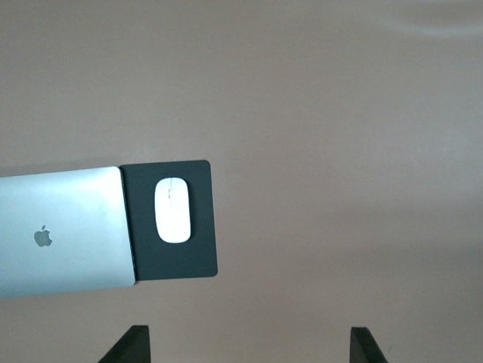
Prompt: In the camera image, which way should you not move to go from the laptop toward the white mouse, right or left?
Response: Left.

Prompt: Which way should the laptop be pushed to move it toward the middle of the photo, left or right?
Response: Right.

